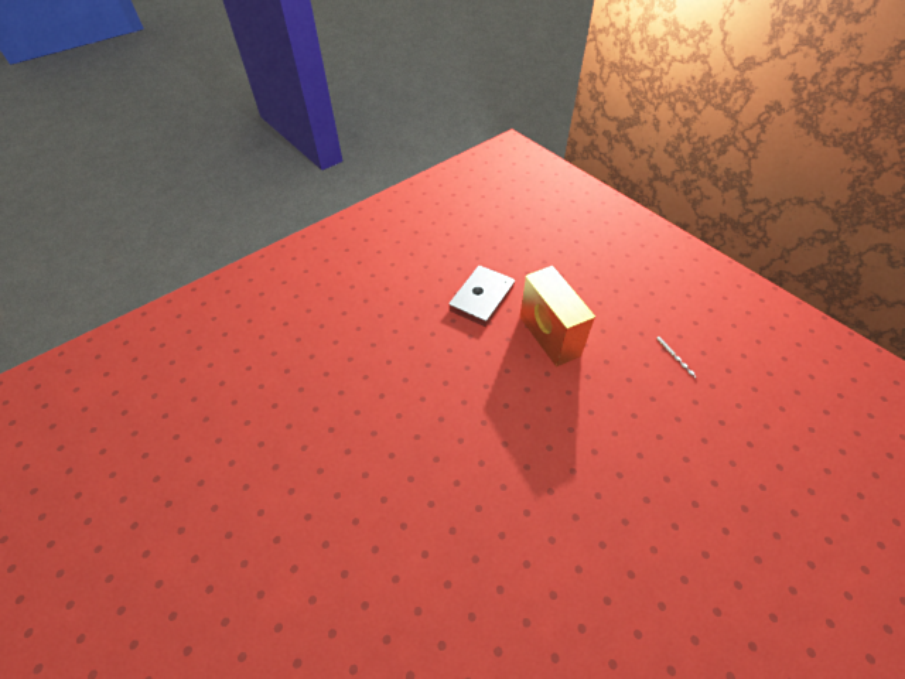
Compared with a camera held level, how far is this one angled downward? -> 53°.
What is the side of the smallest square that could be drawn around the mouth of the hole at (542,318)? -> 39 mm.
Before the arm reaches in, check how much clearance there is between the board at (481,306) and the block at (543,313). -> 31 mm.
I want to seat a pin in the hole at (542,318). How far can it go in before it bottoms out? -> 5 mm.
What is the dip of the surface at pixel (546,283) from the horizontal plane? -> 0°.
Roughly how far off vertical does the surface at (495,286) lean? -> 90°.
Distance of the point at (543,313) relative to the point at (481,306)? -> 90 mm.
